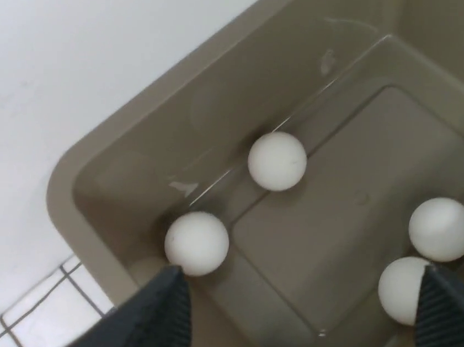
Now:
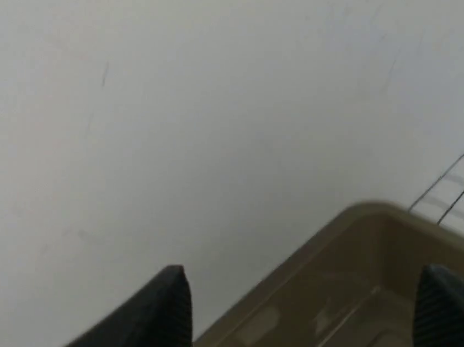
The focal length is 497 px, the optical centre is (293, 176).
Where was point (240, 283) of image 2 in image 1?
[226, 9]
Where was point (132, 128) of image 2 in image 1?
out of view
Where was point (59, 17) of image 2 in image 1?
out of view
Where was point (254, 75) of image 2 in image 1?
out of view
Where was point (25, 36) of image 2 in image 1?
out of view
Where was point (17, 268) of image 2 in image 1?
out of view
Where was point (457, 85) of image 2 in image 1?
out of view
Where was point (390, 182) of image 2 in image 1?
out of view
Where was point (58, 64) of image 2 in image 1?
out of view
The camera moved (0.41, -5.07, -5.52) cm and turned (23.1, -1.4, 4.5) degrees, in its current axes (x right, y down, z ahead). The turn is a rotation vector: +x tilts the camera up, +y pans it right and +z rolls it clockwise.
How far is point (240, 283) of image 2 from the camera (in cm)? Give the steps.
Same point in image 1: (226, 9)
Lens distortion: small
Without the rotation = (226, 9) rotated by (-23.1, 1.4, -4.5) degrees = (237, 220)
Parallax in y = 220 − 283 = -63 px
Pixels from centre = 220 − 176 = 44 px
Depth = (focal length × move down − pixels from centre × move ahead) / parallax = (497 × (-5.07) − 44 × (-5.52)) / (-63) = (-2519.79 − (-242.88)) / (-63) = -2276.91 / (-63) = 36.1 cm
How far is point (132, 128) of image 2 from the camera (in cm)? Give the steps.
Same point in image 1: out of view, so can't triangulate
Depth ≈ 22.3 cm
